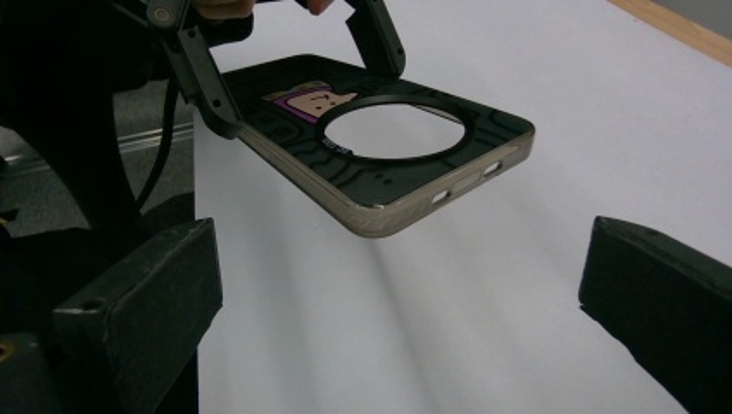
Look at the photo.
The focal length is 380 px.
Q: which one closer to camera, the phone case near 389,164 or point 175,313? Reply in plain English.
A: Comparing how far the phone case near 389,164 and point 175,313 are from the camera, the nearer is point 175,313.
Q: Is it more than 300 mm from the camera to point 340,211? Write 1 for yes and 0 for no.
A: 0
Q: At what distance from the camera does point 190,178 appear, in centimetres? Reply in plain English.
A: Along the camera's viewing axis, point 190,178 is 119.7 cm out.
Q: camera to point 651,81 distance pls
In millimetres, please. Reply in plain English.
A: Point 651,81 is at a depth of 348 mm.
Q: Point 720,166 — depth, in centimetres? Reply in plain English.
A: The range from the camera to point 720,166 is 27.5 cm.
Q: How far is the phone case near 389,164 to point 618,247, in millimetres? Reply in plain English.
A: The segment joining the phone case near 389,164 and point 618,247 has a length of 62 mm.
